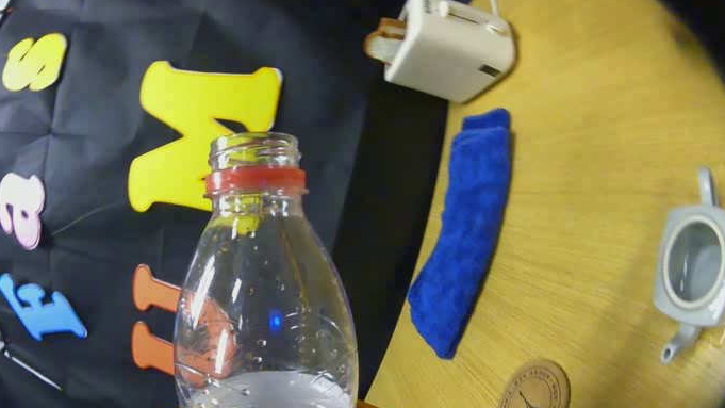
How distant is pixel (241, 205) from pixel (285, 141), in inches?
0.9
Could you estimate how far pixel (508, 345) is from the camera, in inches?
12.3
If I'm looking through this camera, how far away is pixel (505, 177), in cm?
40.9
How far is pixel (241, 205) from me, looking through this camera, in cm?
8.2
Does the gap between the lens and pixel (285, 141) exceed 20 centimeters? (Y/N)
N
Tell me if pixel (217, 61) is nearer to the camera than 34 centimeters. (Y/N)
N
